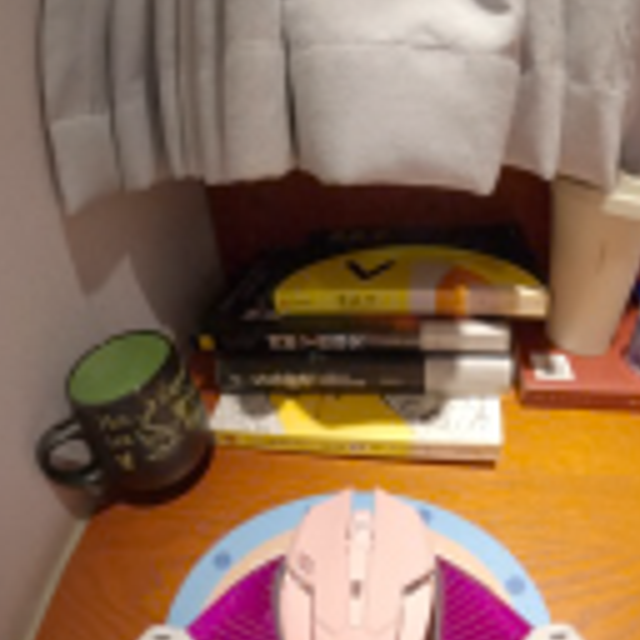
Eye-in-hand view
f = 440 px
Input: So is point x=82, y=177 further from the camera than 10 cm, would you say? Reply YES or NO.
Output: YES
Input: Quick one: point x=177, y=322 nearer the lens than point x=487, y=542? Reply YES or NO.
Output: NO
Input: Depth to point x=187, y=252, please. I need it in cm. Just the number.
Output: 43
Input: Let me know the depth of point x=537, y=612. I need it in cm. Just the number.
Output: 18
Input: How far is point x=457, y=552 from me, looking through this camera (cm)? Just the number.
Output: 22
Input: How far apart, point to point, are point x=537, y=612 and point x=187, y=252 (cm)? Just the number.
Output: 42
